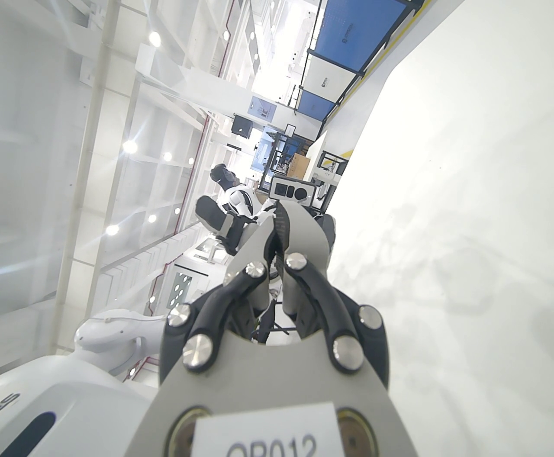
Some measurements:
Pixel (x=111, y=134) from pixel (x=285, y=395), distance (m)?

about 3.63 meters

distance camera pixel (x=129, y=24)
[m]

about 2.39 meters

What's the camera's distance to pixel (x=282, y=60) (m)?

about 4.66 meters

